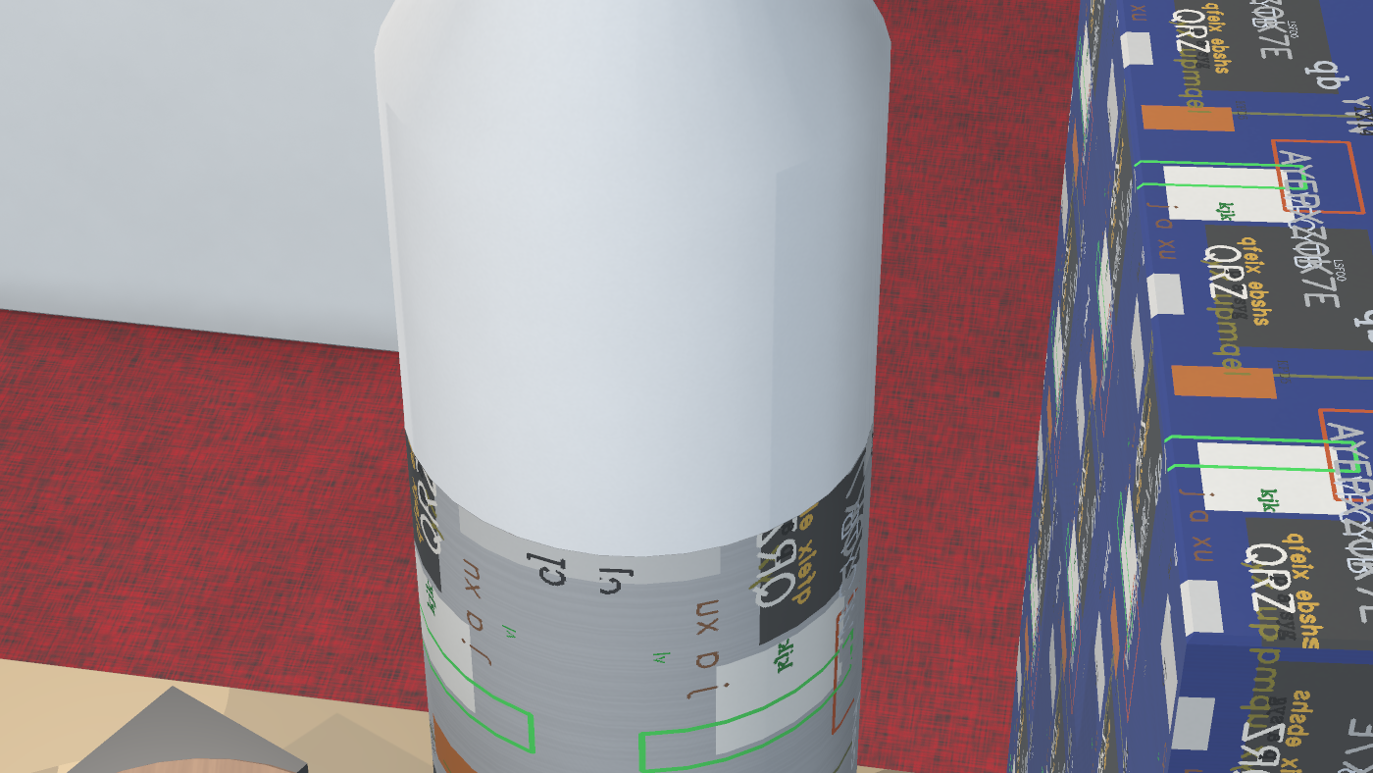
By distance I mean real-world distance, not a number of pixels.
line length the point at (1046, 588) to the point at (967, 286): 133.1 cm
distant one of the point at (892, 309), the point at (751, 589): the point at (892, 309)
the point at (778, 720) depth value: 55.1 cm
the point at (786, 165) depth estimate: 47.0 cm
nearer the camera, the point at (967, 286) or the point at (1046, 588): the point at (1046, 588)
